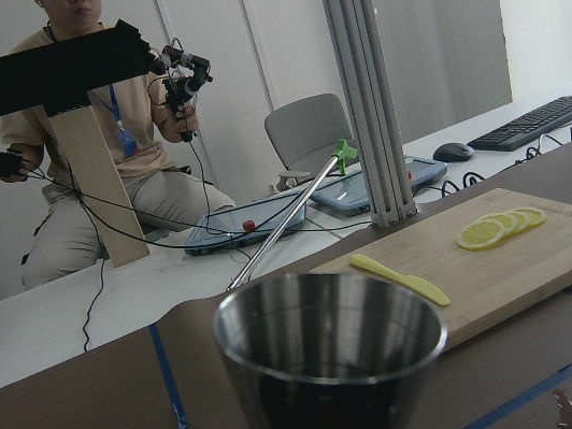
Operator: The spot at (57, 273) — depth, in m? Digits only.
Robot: 1.35
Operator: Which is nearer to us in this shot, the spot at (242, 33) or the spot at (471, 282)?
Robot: spot at (471, 282)
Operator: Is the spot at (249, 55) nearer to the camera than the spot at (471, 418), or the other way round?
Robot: spot at (471, 418)
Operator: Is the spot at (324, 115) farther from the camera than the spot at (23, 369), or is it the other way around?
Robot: spot at (324, 115)
